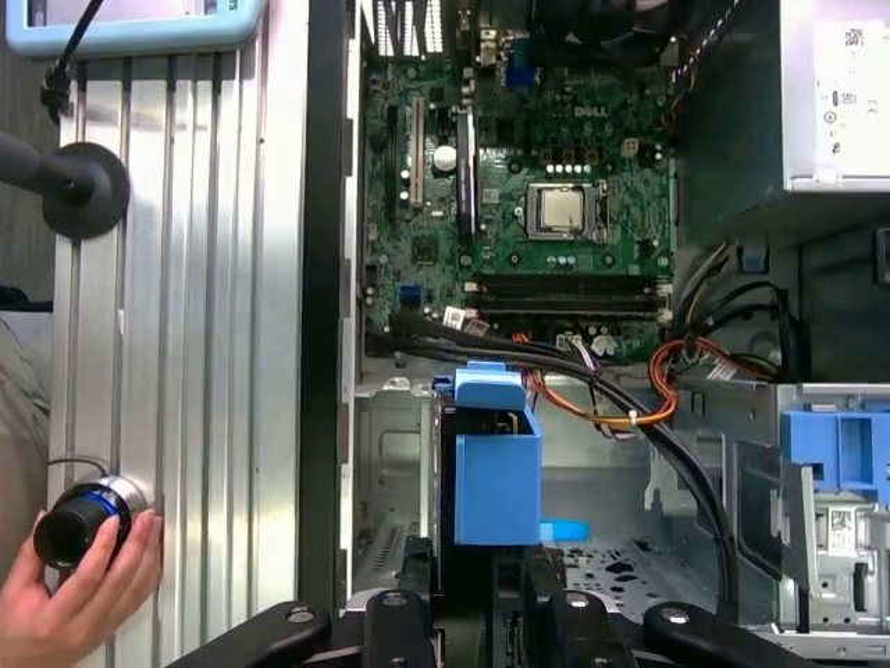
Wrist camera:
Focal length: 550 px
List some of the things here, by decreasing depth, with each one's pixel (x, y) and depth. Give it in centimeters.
- green motherboard: [575, 180]; 43.9 cm
- black cable bundle: [714, 316]; 43.9 cm
- black cable bundle: [413, 334]; 38.2 cm
- metal power supply: [785, 135]; 29.6 cm

